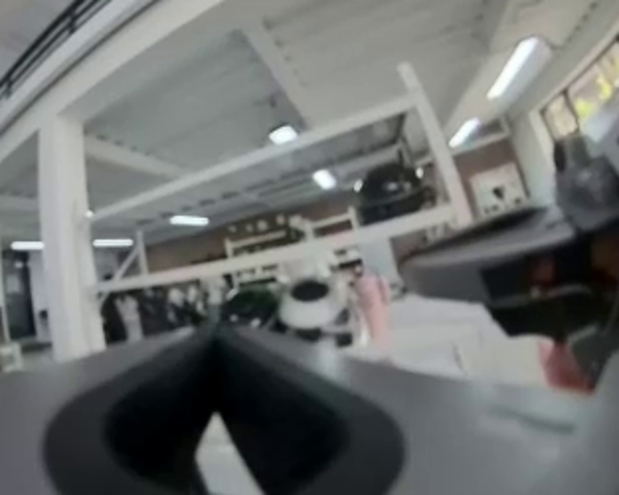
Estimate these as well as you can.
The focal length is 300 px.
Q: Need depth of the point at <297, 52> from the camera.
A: 1.93 metres
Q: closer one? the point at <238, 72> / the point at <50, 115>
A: The point at <50, 115>
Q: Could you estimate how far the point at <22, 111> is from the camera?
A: 1.35 metres
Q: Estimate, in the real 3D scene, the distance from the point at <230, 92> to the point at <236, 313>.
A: 1.84 metres
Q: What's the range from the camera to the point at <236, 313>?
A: 1.31 metres
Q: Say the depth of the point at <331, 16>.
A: 1.67 metres
